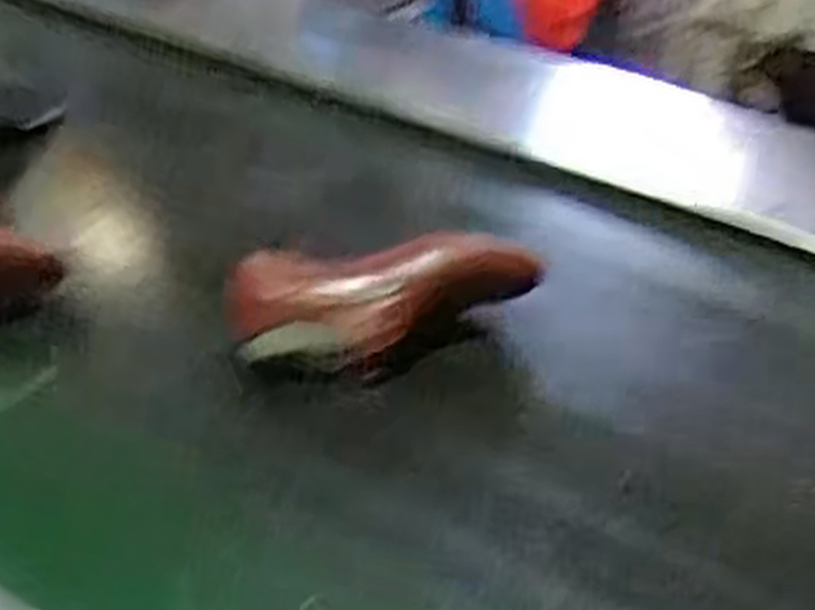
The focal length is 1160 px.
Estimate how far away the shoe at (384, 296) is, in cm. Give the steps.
Edges: (225, 314), (540, 283)
Physical span parallel to the image plane ~ 29.3 cm
Span in pixels = sqrt((540 - 225)**2 + (314 - 283)**2) = 317 px
Depth = focal length * physical span / span in pixels = 1160 * 29.3 / 317 = 107.2 cm
